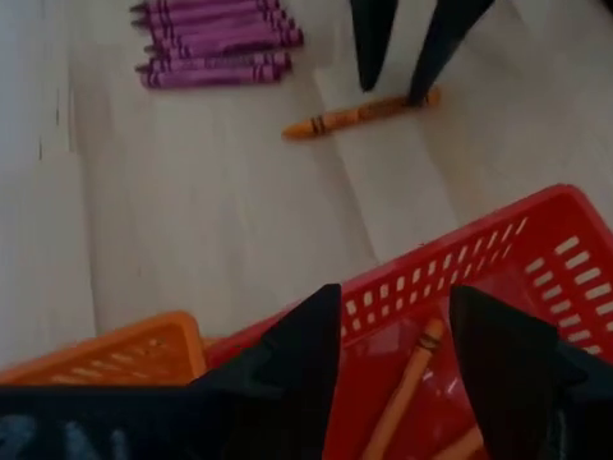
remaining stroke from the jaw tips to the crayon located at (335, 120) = 145 mm.
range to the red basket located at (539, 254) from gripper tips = 105 mm.
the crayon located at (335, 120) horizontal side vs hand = Left.
